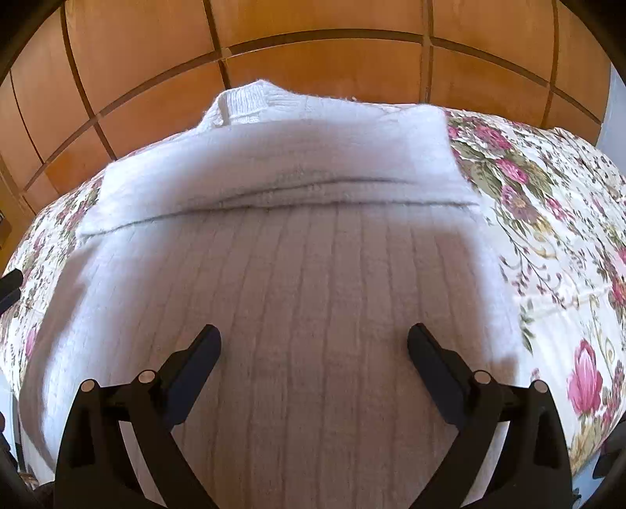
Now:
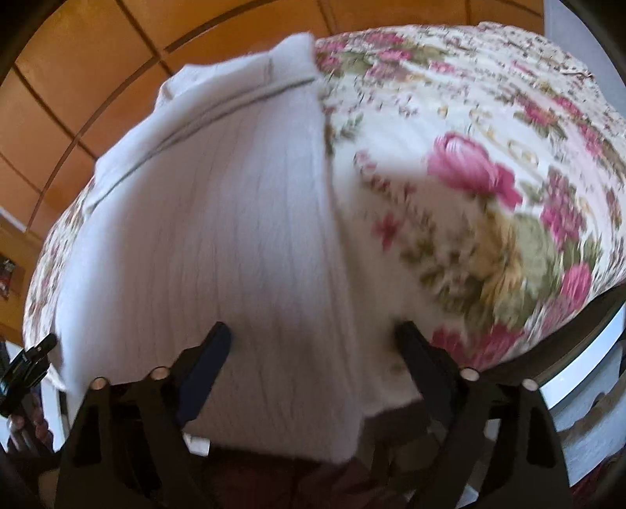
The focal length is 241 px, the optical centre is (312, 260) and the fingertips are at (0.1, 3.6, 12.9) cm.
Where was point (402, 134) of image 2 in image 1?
[556, 337]
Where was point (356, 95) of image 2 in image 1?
[511, 246]
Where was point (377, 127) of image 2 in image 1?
[542, 324]
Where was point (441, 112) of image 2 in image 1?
[576, 302]
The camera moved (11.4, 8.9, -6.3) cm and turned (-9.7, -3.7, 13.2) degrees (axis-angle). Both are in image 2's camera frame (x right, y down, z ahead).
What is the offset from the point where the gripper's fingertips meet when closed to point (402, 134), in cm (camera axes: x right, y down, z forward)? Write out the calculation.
Match in image 1: (556, 337)
Lens distortion: too large to triangulate
Depth ≈ 14.4 cm
Right of the camera ≈ 6.3 cm
Down from the camera ≈ -8.9 cm
From the fingertips = (right, down, depth) - fingertips = (6.3, -8.9, 14.4) - (0.1, 3.6, 12.9) = (6.2, -12.5, 1.5) cm
Would the fingertips close on that exact spot? no
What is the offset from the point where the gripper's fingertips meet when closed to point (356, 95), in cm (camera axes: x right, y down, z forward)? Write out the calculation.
Match in image 1: (511, 246)
Lens distortion: too large to triangulate
Depth ≈ 18.7 cm
Right of the camera ≈ 4.2 cm
Down from the camera ≈ -15.8 cm
From the fingertips = (right, down, depth) - fingertips = (4.2, -15.8, 18.7) - (0.1, 3.6, 12.9) = (4.1, -19.4, 5.8) cm
Would the fingertips close on that exact spot? no
